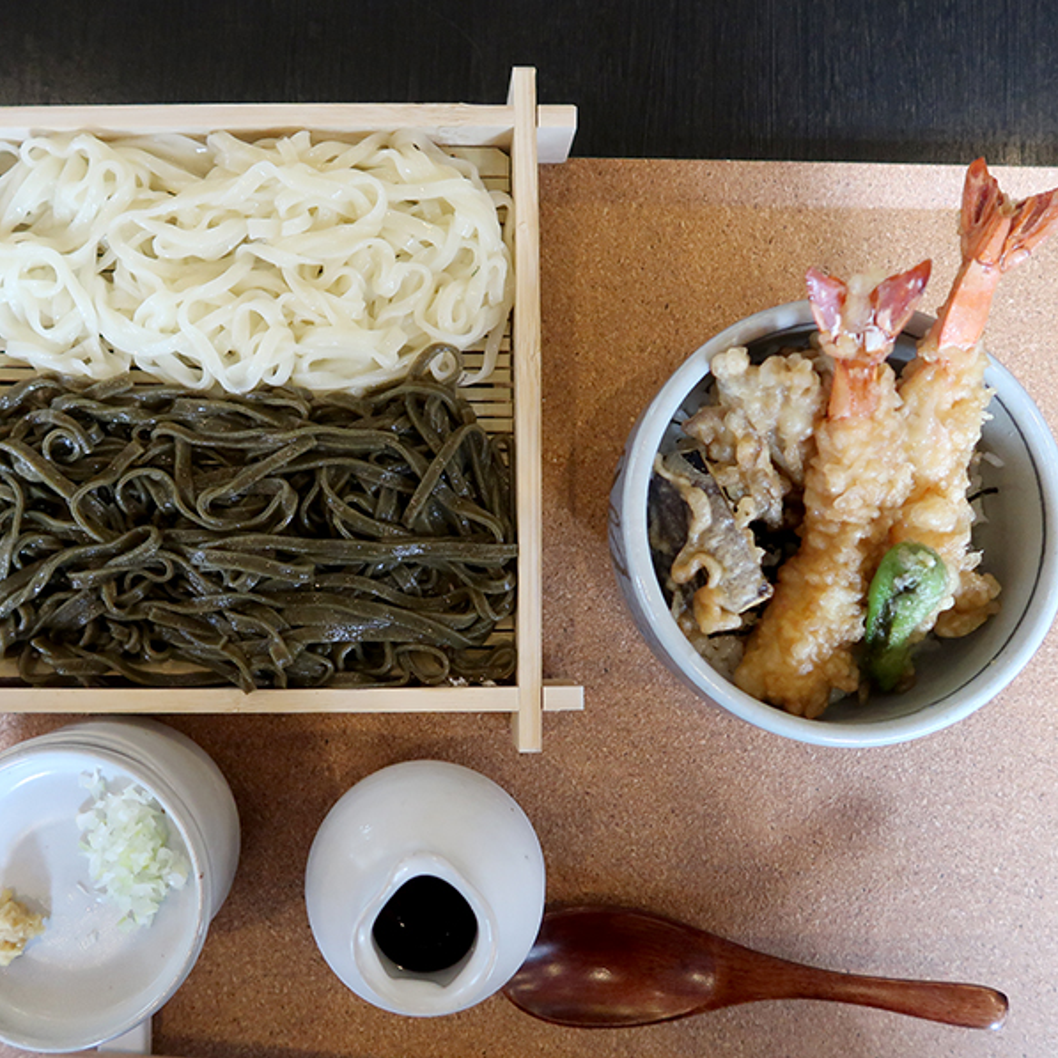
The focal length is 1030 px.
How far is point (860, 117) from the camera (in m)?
0.362
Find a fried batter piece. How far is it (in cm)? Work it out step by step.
Location: (964, 390)
Edge pixels: (925, 631), (982, 160)
Size in pixels = √((982 - 925)² + (631 - 160)²) = 474 px
Physical size ≈ 12.4 cm
Depth = focal length × physical size / size in pixels = 1030 × 12.4 / 474 = 26.9 cm
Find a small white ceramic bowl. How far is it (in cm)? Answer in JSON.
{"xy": [1003, 543], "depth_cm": 28.4}
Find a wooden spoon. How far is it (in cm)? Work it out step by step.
Location: (702, 979)
Edge pixels: (525, 964), (1007, 1003)
Size in pixels = √((1007 - 525)² + (1003 - 964)²) = 484 px
Physical size ≈ 15.1 cm
Depth = focal length × physical size / size in pixels = 1030 × 15.1 / 484 = 32.1 cm
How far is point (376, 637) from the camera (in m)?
0.311
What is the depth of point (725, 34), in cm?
36.8
